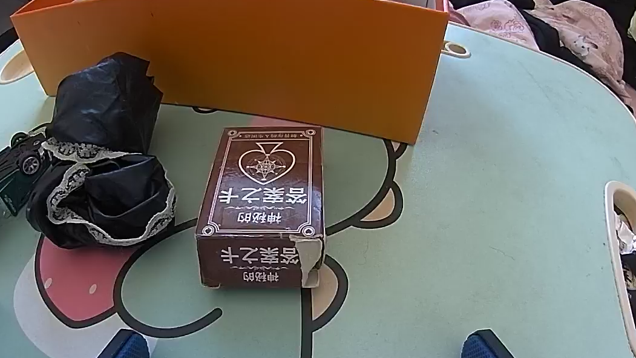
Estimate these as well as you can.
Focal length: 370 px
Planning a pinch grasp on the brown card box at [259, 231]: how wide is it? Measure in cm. 3.8
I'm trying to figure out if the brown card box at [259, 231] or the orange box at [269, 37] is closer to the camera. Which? brown card box
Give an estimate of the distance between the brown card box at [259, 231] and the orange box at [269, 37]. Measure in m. 0.080
